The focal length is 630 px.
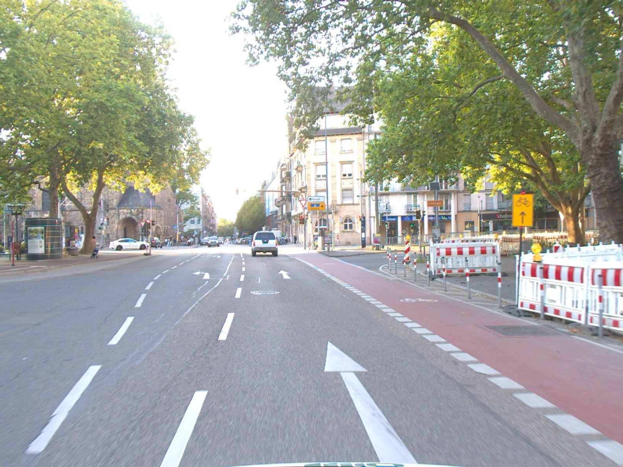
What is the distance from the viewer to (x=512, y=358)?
772 cm

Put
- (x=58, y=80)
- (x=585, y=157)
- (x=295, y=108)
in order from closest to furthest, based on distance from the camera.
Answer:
(x=585, y=157)
(x=295, y=108)
(x=58, y=80)

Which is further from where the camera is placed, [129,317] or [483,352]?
[129,317]

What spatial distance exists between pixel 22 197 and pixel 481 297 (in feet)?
155

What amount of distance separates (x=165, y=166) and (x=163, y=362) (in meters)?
49.4

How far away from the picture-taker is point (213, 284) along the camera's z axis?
1868 cm

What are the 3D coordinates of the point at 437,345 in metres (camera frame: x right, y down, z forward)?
(1.74, 1.48, 8.69)

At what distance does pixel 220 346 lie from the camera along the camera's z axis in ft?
28.0

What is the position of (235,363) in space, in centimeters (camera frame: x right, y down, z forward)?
(-89, 146, 741)

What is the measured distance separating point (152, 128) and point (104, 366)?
131ft

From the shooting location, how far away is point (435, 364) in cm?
741

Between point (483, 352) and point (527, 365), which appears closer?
point (527, 365)

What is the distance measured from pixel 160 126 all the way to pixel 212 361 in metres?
40.6

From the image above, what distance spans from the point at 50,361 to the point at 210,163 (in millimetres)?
52294

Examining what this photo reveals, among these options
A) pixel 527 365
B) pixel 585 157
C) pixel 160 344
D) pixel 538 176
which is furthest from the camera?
pixel 538 176

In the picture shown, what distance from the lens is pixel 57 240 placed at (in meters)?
43.2

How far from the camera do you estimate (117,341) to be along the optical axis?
8981 mm

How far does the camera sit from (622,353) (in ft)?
26.5

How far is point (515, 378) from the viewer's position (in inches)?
264

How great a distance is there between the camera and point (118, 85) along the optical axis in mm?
35020

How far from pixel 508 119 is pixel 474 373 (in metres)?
22.6

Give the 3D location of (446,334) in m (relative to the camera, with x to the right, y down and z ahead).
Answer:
(2.05, 1.47, 9.57)

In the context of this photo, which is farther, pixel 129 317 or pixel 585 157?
pixel 585 157
